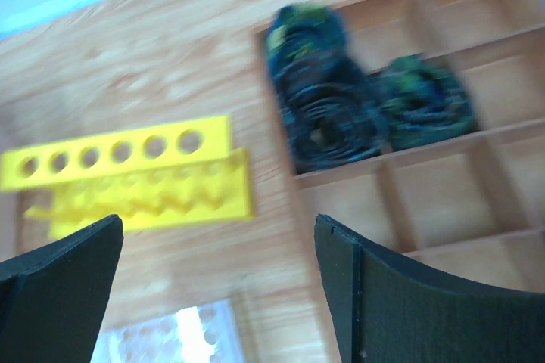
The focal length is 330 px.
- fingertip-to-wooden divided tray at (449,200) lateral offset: right 21 centimeters
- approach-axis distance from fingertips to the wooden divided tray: 10 centimeters
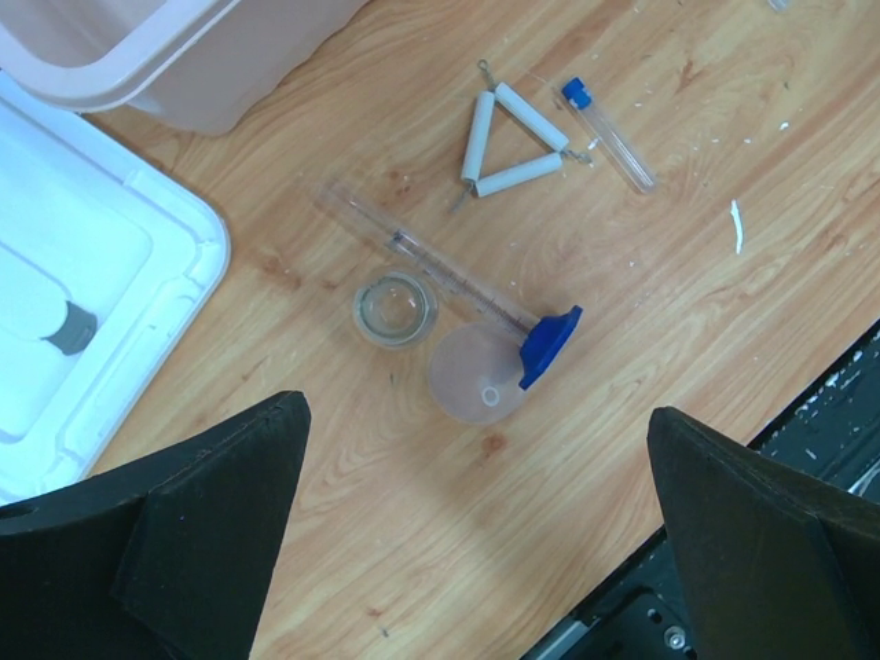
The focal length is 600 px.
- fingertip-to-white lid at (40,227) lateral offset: left 26 centimeters
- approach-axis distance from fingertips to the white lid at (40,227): 19 centimeters
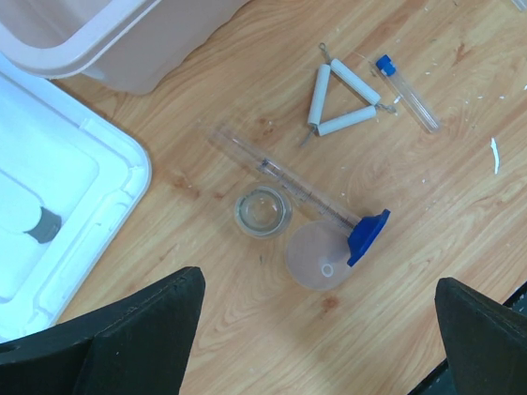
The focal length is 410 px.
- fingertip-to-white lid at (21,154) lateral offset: left 26 centimeters
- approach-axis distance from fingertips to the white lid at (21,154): 19 centimeters
